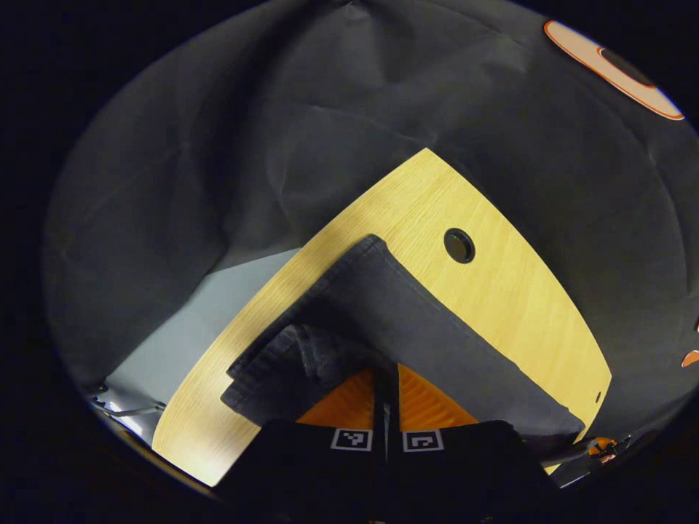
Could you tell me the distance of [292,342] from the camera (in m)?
0.175

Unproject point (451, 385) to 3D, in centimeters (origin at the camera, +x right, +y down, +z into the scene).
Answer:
(10.8, 15.8, 20.8)

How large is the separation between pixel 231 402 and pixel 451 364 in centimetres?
22.8

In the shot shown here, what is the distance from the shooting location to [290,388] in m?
0.162

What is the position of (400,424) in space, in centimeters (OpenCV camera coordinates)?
(1.7, 7.4, 7.0)

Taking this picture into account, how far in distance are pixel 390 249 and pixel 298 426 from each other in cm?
21.0

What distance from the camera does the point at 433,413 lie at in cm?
7.5

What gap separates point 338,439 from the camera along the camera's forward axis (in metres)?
0.058

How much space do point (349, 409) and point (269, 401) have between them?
11.2 cm

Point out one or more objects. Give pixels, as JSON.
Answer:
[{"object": "black cloth wall", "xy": [286, 109]}, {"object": "light wooden table", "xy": [504, 291]}, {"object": "dark grey jeans", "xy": [388, 313]}]

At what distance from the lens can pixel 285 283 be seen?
8.11 inches

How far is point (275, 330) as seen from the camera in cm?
18.6

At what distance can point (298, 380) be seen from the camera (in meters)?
0.165

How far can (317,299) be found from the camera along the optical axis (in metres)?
0.206

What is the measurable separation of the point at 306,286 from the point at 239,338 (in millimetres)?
83
